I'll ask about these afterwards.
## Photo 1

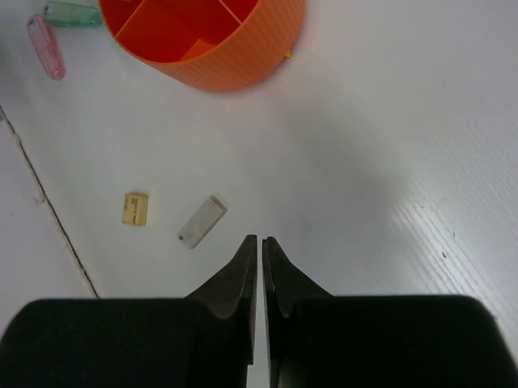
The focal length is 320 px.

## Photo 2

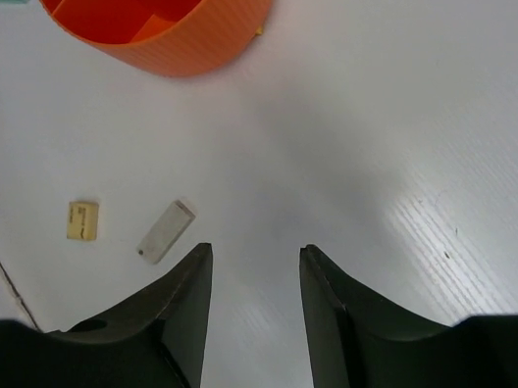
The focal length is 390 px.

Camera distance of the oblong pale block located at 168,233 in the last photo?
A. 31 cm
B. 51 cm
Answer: A
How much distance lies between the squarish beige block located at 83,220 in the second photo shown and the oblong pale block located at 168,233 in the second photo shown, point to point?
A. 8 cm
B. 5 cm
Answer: A
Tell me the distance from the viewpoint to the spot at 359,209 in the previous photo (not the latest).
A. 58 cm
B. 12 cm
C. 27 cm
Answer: C
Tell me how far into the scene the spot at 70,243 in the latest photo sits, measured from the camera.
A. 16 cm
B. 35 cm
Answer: B
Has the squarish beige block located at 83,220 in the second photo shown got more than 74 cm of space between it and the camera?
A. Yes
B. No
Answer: B
